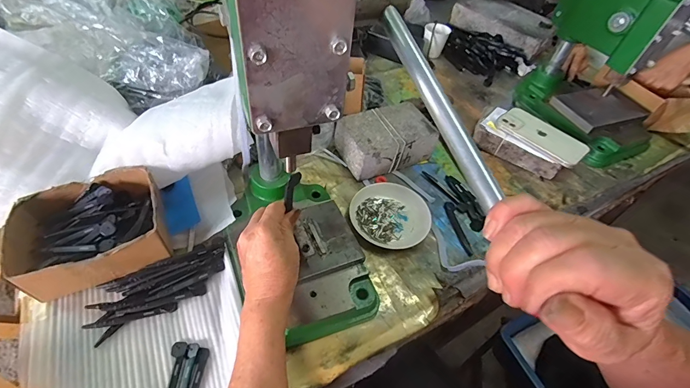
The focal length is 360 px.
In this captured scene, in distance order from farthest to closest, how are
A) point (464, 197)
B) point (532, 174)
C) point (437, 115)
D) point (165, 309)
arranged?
point (532, 174)
point (464, 197)
point (165, 309)
point (437, 115)

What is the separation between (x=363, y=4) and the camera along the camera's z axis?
286mm

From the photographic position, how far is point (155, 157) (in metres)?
0.464

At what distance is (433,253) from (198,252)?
325mm

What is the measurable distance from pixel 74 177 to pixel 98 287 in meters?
0.155

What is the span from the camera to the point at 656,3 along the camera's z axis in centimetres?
56.7

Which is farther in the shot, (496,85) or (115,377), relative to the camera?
(496,85)

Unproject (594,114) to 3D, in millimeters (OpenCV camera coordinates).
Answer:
(463, -149, 695)

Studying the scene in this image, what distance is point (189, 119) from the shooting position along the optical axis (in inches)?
17.95

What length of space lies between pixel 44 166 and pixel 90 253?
0.502 feet

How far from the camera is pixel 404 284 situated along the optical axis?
19.00 inches

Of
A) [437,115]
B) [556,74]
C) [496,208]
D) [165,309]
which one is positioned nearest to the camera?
[496,208]

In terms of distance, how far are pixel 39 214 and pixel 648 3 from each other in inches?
36.51

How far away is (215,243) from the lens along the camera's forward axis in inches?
18.64

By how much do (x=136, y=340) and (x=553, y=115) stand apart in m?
0.793

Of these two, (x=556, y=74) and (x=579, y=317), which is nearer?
(x=579, y=317)

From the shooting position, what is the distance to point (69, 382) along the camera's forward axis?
1.173ft

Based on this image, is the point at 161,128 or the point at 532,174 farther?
the point at 532,174

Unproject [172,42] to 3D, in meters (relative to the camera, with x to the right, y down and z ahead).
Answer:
(-0.258, -0.226, 0.521)

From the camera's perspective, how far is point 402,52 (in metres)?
0.282

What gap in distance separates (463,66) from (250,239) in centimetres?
72.2

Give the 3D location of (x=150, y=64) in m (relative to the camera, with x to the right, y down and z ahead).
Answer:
(-0.290, -0.191, 0.517)

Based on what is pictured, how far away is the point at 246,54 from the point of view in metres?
0.230
